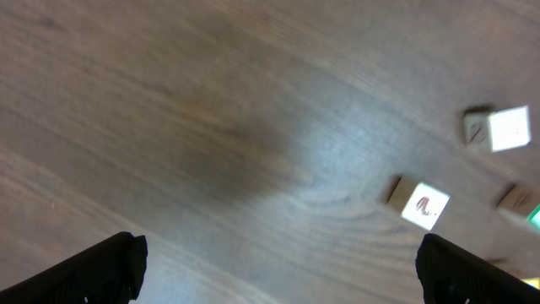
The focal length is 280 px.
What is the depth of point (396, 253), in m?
0.263
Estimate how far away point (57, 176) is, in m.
0.244
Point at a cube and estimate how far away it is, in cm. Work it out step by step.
Position in the image: (418, 202)
Edges: (408, 220), (426, 184)
Span in pixels = √((426 - 408)² + (220 - 184)²) = 40 px
True span ≈ 3.4 cm
Distance = focal length · true span / span in pixels = 280 · 3.4 / 40 = 23.8 cm
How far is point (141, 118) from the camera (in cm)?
24.1
